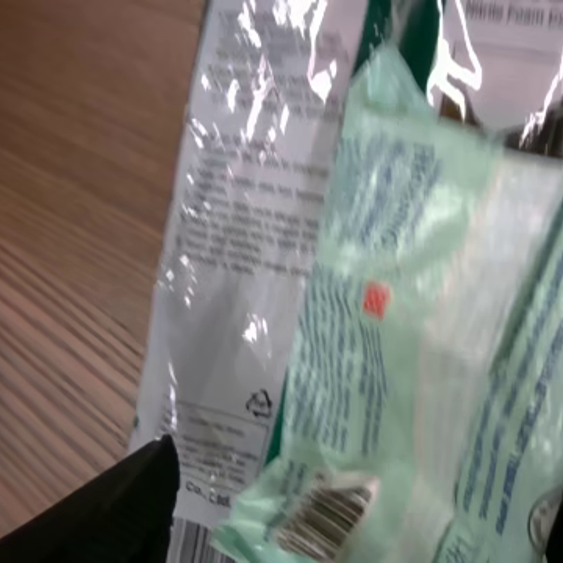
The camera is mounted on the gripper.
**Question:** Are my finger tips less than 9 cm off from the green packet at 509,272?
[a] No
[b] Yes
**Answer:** b

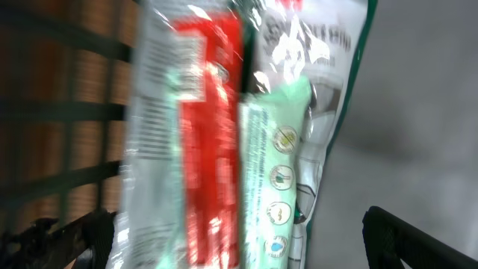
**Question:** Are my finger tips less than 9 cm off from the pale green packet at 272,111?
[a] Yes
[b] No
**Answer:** a

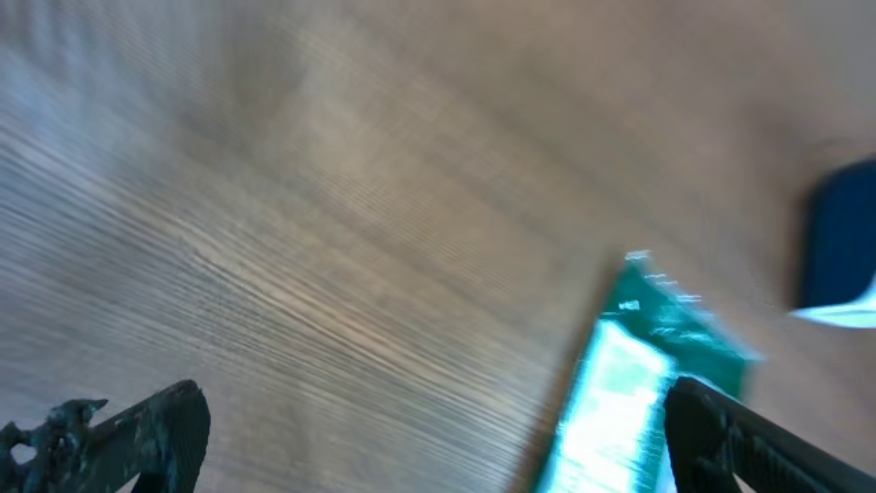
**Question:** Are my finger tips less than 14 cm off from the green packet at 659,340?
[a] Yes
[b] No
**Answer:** b

